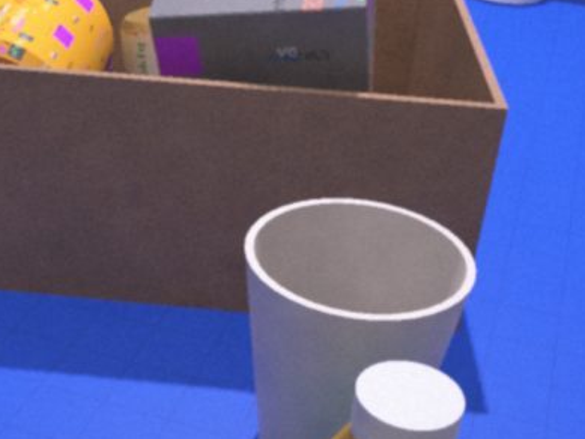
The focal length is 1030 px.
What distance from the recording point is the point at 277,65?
1.567ft

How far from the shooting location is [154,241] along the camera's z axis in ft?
1.631

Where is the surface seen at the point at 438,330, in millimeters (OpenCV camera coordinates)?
(51, 39, 371)

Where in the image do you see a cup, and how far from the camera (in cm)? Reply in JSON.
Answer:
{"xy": [339, 345], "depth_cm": 36.3}

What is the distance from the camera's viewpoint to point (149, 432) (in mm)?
432

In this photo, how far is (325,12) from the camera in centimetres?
45.7

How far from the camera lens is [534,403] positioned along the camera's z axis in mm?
477

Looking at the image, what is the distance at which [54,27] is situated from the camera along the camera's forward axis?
52.5cm

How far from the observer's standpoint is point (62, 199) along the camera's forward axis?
486 mm

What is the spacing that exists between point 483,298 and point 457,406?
0.268 meters

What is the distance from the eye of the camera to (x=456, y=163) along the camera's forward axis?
47.5cm

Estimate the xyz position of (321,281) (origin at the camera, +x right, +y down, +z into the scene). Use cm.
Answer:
(1.2, 2.6, 43.8)
